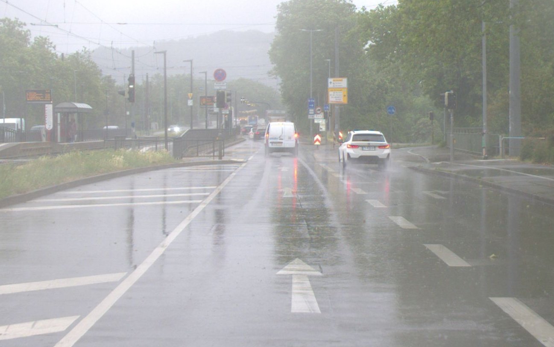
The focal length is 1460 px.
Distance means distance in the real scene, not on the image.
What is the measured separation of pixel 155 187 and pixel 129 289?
20.3 m

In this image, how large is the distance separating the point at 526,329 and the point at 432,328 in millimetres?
719

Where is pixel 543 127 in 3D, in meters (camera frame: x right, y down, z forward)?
(11.57, -1.97, 63.31)

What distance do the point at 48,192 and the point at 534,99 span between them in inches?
1530

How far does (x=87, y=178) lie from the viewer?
34.8 metres

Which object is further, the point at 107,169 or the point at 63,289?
the point at 107,169

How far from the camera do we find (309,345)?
1038 cm

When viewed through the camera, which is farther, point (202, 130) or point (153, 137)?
point (202, 130)

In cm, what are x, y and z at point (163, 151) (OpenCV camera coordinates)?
(-399, -78, 5167)

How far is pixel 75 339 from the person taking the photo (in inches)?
408

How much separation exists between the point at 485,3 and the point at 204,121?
117 feet

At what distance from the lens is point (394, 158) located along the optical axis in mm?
54573

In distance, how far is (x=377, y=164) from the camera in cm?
5446

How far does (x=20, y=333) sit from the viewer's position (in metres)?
10.8

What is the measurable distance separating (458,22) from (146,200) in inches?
880

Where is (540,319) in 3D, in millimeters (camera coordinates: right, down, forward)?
(2148, 1185, 11925)

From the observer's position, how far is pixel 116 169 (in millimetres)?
40865

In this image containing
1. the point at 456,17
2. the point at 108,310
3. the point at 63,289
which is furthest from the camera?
the point at 456,17

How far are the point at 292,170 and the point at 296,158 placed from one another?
63cm

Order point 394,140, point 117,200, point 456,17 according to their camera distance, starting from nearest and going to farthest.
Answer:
point 117,200, point 456,17, point 394,140

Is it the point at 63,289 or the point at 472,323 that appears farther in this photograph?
the point at 63,289

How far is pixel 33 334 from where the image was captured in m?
10.7

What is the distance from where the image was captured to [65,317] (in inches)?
456
